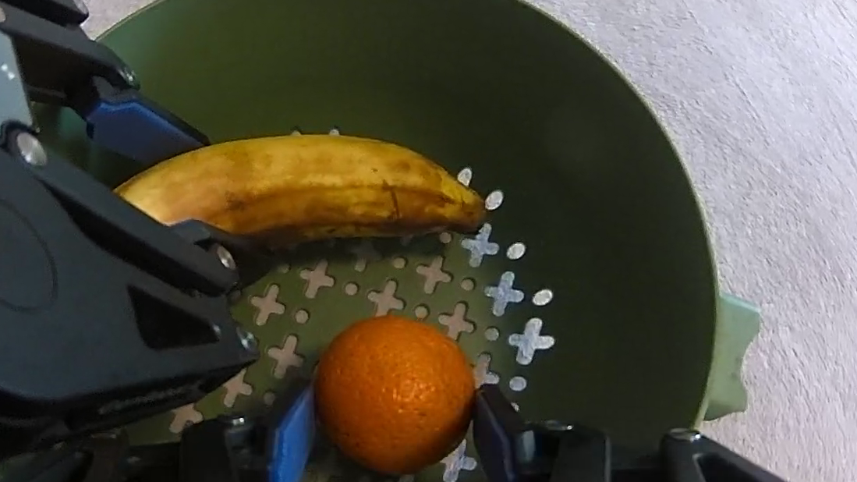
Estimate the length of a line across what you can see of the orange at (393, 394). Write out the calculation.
Actual size ≈ 3.9 cm
Opposite edges: (371, 470), (415, 320)
Size in the image = √((415 - 371)² + (470 - 320)²) = 156 px
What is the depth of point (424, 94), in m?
0.20
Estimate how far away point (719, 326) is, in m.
0.13
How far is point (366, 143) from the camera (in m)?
0.19
